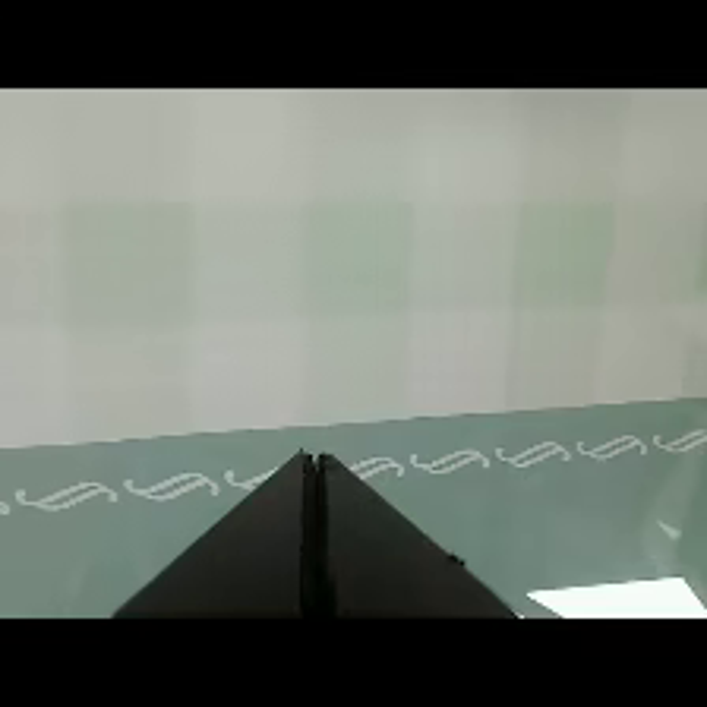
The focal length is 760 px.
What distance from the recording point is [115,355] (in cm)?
25.4

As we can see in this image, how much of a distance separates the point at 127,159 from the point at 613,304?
18.8cm

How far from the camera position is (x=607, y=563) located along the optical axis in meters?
0.32

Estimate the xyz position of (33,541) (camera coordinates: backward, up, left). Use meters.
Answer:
(-0.262, -0.061, 0.102)

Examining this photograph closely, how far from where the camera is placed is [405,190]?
10.42 inches

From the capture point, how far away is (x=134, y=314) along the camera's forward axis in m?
0.25

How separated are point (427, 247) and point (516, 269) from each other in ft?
0.12

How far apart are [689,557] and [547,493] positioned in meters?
0.08

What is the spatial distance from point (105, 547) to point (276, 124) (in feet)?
0.52

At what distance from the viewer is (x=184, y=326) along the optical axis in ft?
0.84

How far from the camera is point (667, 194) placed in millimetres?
289

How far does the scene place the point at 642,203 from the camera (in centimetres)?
28.7

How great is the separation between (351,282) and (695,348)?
0.489 ft

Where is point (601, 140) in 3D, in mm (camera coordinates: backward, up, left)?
(-277, 82, -99)

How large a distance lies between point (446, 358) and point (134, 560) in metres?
0.14

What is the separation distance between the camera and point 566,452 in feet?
1.00

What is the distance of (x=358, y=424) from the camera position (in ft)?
0.92

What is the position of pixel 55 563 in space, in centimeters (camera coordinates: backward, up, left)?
(-26.5, -6.9, 9.6)
